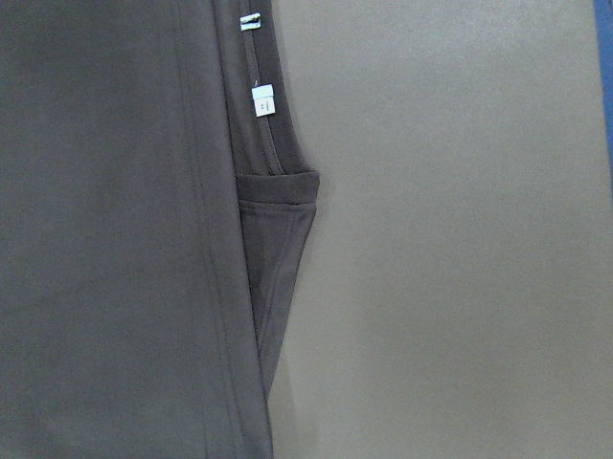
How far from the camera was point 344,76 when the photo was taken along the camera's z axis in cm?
26.7

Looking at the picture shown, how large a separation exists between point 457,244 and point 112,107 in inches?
9.60

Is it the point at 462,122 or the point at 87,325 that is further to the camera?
the point at 87,325

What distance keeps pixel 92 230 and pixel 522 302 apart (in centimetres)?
27.1

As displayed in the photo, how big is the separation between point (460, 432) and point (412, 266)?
0.301 ft

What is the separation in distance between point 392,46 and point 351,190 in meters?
0.089

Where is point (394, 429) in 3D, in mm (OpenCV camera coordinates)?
(48, 112, 244)

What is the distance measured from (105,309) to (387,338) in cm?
18.4

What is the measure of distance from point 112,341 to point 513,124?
10.93 inches

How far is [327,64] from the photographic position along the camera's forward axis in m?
0.270

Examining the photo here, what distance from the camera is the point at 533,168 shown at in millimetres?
237

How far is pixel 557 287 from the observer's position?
23.0cm

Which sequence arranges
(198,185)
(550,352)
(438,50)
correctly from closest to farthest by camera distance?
(550,352) → (438,50) → (198,185)

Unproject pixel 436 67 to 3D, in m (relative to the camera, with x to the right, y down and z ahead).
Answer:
(0.074, -0.092, 0.254)

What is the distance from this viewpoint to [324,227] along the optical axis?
0.862ft

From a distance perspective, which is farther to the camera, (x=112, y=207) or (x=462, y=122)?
(x=112, y=207)

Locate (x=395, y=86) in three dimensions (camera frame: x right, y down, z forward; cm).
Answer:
(5.1, -8.3, 25.9)

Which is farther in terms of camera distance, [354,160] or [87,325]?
[87,325]

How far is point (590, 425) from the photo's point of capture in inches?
8.71

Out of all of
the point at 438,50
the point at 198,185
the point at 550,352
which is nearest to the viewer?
the point at 550,352

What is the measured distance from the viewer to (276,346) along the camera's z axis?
0.862ft

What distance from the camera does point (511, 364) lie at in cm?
23.2

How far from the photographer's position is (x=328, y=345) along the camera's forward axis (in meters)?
0.257
